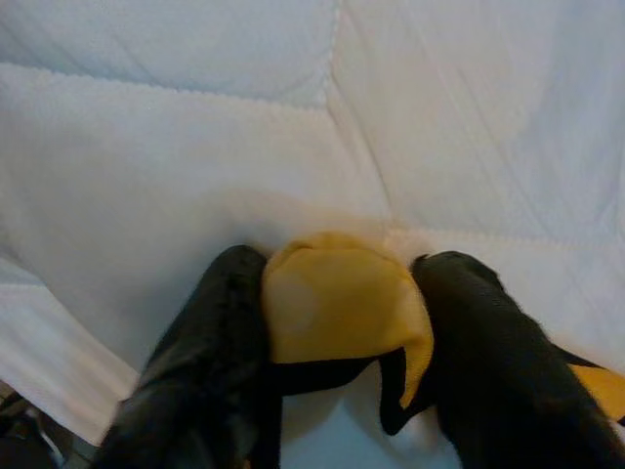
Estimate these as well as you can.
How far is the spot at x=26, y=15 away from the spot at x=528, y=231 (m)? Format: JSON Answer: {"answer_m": 0.127}
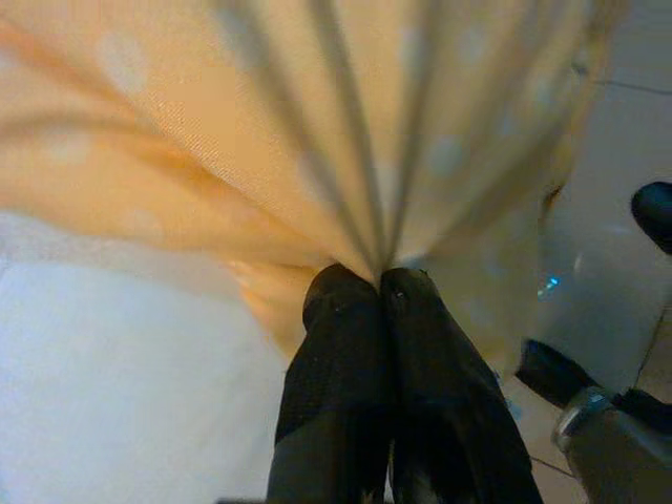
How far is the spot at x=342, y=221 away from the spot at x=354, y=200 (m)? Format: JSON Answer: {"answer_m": 0.005}
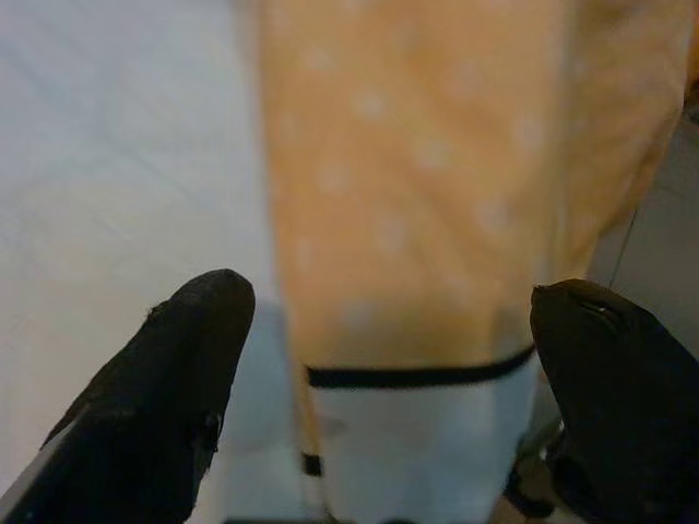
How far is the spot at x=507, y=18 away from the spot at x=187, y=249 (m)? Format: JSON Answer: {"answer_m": 0.122}
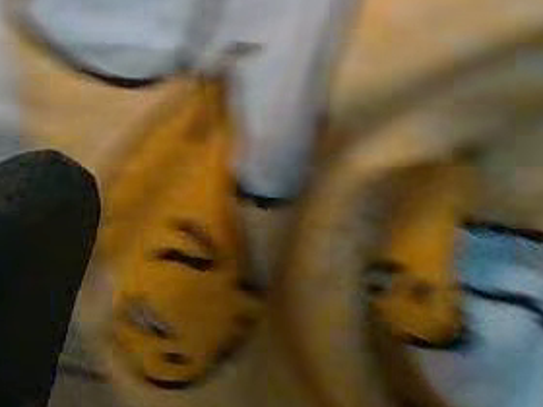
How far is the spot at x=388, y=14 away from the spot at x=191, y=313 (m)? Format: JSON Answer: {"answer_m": 0.157}
